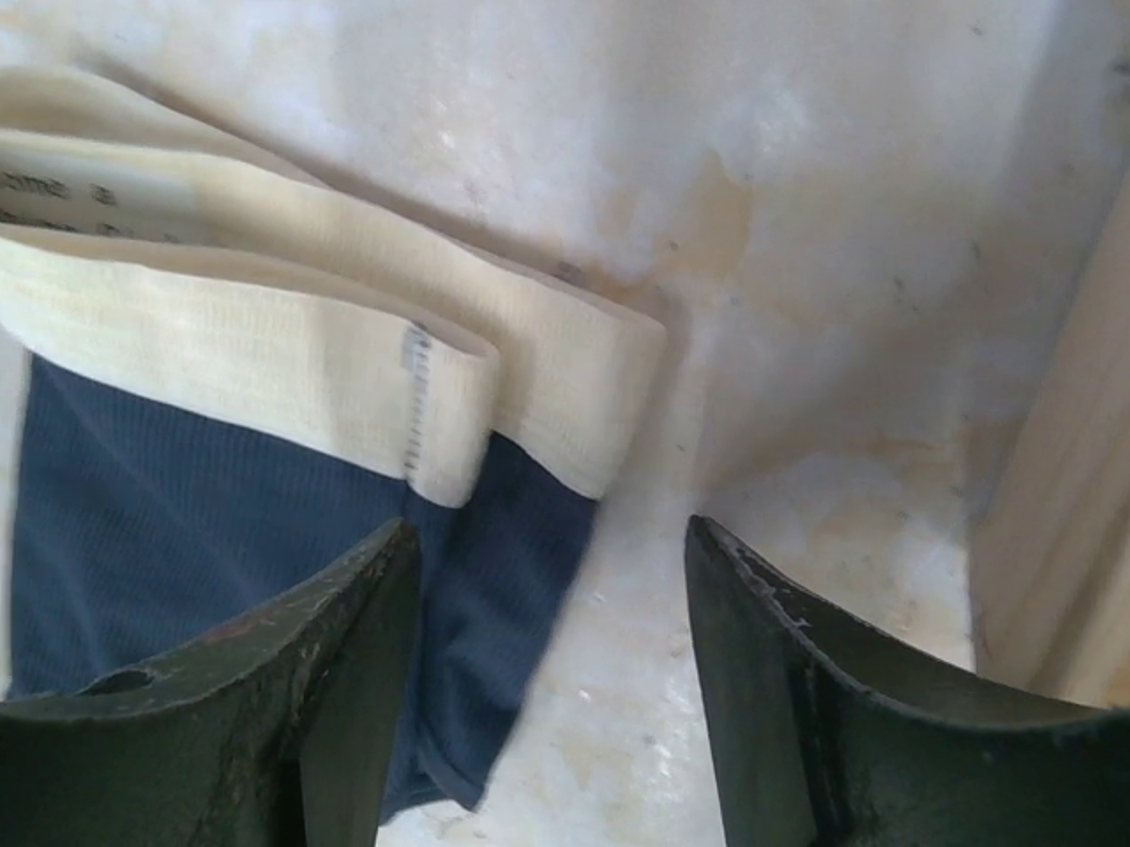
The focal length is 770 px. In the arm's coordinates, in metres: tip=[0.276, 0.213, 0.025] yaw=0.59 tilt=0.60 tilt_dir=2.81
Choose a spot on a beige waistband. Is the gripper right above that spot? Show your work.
Beige waistband: at (263, 304)
Going straight down, the gripper lands at: (568, 517)
Gap right in the picture ≈ -0.050 m
Gap up in the picture ≈ 0.044 m
Picture right, in the arm's axes = (cos(yaw), sin(yaw)) = (cos(0.59), sin(0.59)) = (0.831, 0.556)
Picture up, in the arm's axes = (-sin(yaw), cos(yaw)) = (-0.556, 0.831)
Move = gap right * picture right + gap up * picture up = -0.050 * (0.831, 0.556) + 0.044 * (-0.556, 0.831) = (-0.066, 0.009) m
Goal = tip + move = (0.276, 0.213) + (-0.066, 0.009) = (0.210, 0.222) m
Distance to move = sqrt((-0.066)^2 + 0.009^2) = 0.067 m
Lined up (within 0.02 m)? 0.067 >= 0.02, so no
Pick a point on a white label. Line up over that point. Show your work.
White label: at (66, 193)
Going straight down, the gripper lands at: (568, 517)
Gap right in the picture ≈ -0.099 m
Gap up in the picture ≈ 0.061 m
Picture right, in the arm's axes = (cos(yaw), sin(yaw)) = (cos(0.59), sin(0.59)) = (0.831, 0.556)
Picture up, in the arm's axes = (-sin(yaw), cos(yaw)) = (-0.556, 0.831)
Move = gap right * picture right + gap up * picture up = -0.099 * (0.831, 0.556) + 0.061 * (-0.556, 0.831) = (-0.116, -0.004) m
Goal = tip + move = (0.276, 0.213) + (-0.116, -0.004) = (0.160, 0.209) m
Distance to move = sqrt((-0.116)^2 + (-0.004)^2) = 0.116 m
Lined up before moving (within 0.02 m)? 0.116 >= 0.02, so no
